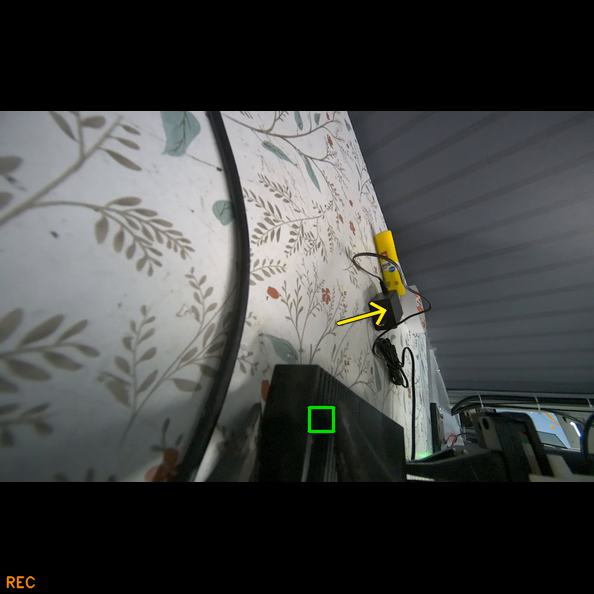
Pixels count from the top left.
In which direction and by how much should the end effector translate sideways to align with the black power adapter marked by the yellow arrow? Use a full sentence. The side offset from the fingertips to the black power adapter marked by the yellow arrow works out to 0.106 metres to the right.
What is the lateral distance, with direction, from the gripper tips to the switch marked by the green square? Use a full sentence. The lateral shift required before the jaws line up with the switch marked by the green square is 0.011 metres to the right.
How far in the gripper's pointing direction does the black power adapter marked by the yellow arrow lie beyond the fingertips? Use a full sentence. Along where the gripper points, the separation between its tips and the black power adapter marked by the yellow arrow is 0.150 metres.
